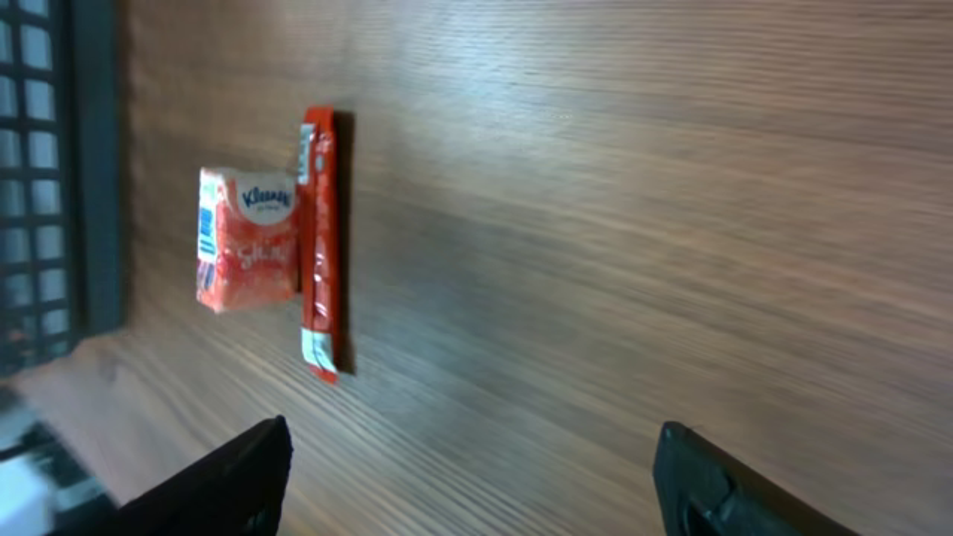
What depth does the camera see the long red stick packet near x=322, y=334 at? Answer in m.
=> Depth: 0.274 m.
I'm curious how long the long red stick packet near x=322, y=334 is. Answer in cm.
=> Best guess, 15.4 cm.
